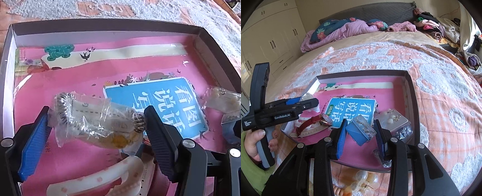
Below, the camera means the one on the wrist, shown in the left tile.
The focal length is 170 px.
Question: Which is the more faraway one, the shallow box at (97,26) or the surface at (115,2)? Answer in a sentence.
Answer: Of the shallow box at (97,26) and the surface at (115,2), the one sitting further away is the surface at (115,2).

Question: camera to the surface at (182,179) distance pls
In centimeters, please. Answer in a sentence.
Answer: The depth of the surface at (182,179) is 6.4 cm.

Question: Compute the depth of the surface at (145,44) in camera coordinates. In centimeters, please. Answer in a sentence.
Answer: The distance between the lens and the surface at (145,44) is 23.8 cm.

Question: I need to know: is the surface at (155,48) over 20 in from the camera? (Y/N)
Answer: N

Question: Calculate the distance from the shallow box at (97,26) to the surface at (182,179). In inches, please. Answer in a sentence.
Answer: The Euclidean distance from the shallow box at (97,26) to the surface at (182,179) measures 7.5 in.

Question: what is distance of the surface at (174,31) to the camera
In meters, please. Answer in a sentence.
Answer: The depth of the surface at (174,31) is 0.250 m.

